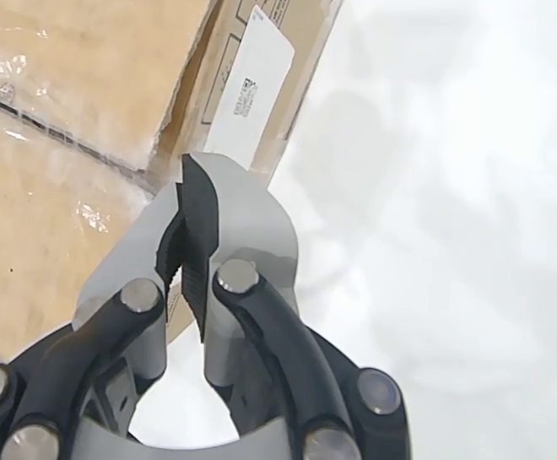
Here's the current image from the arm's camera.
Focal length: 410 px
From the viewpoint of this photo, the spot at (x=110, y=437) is 6.4 cm away.
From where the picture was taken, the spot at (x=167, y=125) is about 14.1 cm away.
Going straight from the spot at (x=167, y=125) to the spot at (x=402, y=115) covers 17.7 cm.
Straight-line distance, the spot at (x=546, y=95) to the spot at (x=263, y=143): 16.3 cm.
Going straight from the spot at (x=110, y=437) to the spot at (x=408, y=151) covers 24.9 cm.
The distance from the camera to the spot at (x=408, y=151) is 27.4 cm.
